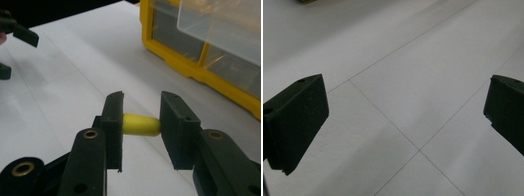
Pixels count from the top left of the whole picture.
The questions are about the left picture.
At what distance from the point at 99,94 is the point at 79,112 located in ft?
0.15

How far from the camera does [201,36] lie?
17.0cm

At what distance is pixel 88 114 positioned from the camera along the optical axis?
26.5 cm

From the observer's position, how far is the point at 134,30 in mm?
447

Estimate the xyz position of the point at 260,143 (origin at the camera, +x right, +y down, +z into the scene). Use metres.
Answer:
(0.167, 0.058, 0.230)

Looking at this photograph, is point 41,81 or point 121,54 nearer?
point 41,81

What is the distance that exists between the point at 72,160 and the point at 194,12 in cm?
16.6

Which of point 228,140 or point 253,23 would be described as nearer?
point 228,140

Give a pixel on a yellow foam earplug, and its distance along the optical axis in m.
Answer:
(140, 125), 0.085 m

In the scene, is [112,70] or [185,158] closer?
[185,158]

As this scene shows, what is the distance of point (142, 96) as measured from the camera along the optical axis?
0.29 metres

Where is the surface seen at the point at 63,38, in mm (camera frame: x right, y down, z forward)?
(-162, -144, 422)

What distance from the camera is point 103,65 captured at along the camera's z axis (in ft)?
1.14

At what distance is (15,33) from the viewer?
0.29m

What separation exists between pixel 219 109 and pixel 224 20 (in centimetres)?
15.6

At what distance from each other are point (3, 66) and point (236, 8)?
26.5 centimetres

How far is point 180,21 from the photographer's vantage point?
179mm

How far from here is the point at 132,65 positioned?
1.135 feet
